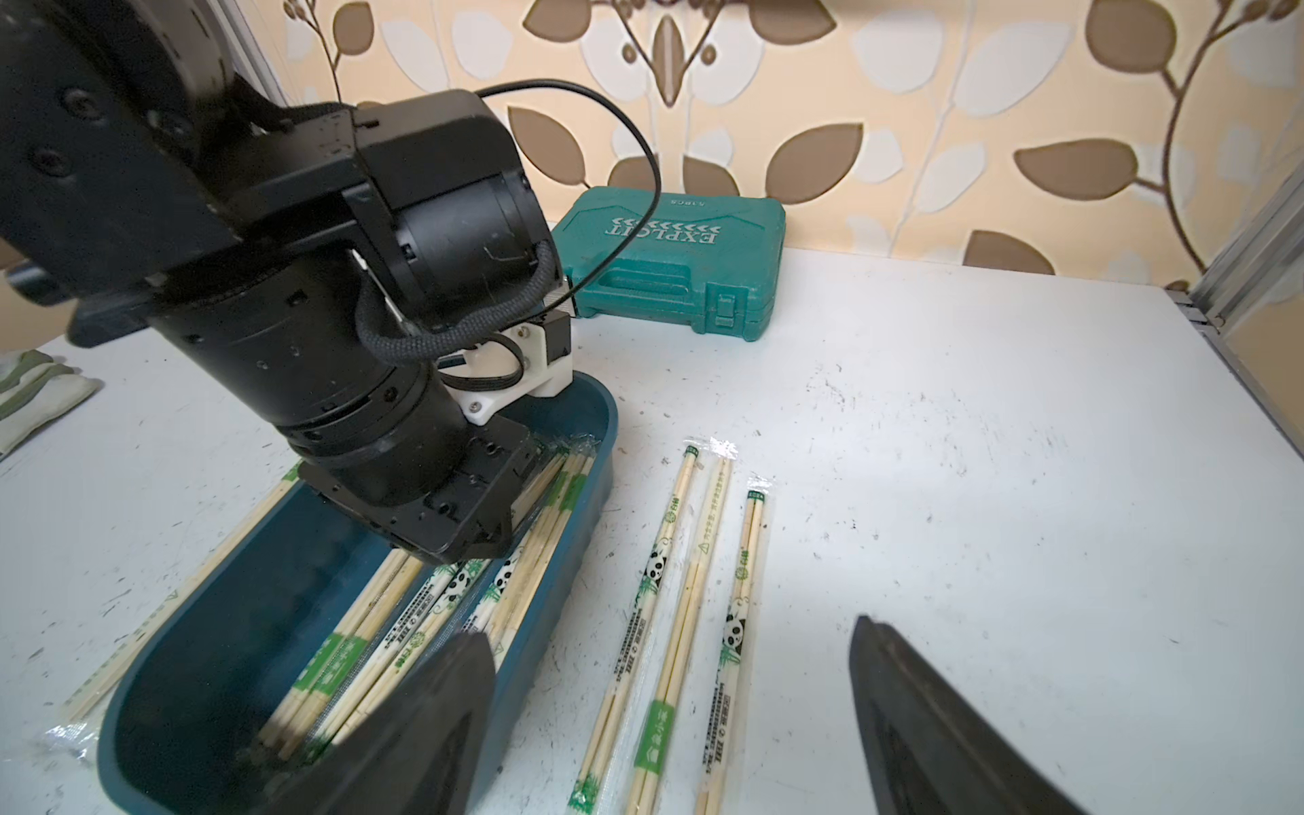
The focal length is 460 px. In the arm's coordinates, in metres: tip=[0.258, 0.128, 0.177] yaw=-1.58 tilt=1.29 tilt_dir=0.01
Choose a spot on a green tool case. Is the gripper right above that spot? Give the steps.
Green tool case: pixel (671, 260)
Going straight down, the gripper lands at: (681, 809)
Offset right in the picture ≈ 0.000 m
Offset up in the picture ≈ 0.379 m
Picture right, in the arm's axes = (cos(yaw), sin(yaw)) = (cos(-1.58), sin(-1.58)) = (-0.009, -1.000)
Picture up, in the arm's axes = (-sin(yaw), cos(yaw)) = (1.000, -0.009)
Move = offset right · picture right + offset up · picture up = 0.000 · (-0.009, -1.000) + 0.379 · (1.000, -0.009) = (0.379, -0.003) m
Target = tip + move = (0.258, 0.128) + (0.379, -0.003) = (0.637, 0.125) m
Distance to move = √(0.379² + (-0.003)²) = 0.379 m
Lined up (within 0.02 m)? 0.379 ≥ 0.02, so no
